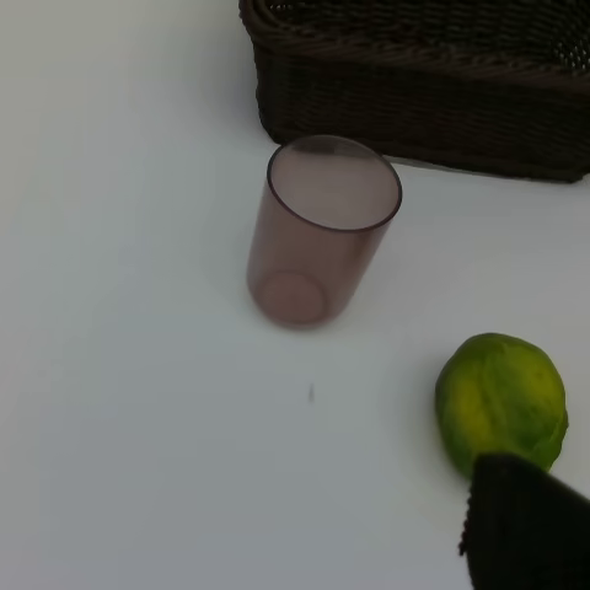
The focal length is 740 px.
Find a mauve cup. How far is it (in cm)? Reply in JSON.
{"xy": [320, 235], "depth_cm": 35.6}
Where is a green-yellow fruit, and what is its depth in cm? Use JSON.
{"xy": [500, 398], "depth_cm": 36.0}
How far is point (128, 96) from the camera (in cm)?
53.9
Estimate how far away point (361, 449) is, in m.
0.394
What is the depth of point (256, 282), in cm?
42.3
